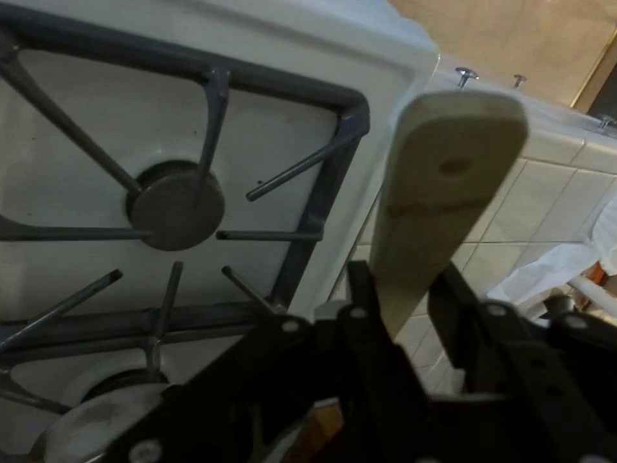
Q: Which lies at a shorter distance from the camera: the surface at column 208, row 65 or the surface at column 40, row 408?
A: The surface at column 208, row 65 is closest.
Q: How much distance separates the camera from the surface at column 600, row 346?
A: The surface at column 600, row 346 sits about 11.0 centimeters away.
Q: closer to camera: the surface at column 489, row 47 or the surface at column 150, row 220?
A: The surface at column 150, row 220 is closer to the camera.
Q: Please report the distance between the lens and the surface at column 92, row 217.
A: Approximately 32.2 centimeters.
Q: I want to know how far the surface at column 153, row 231 is from the camera.
A: Looks like 33.9 centimeters.
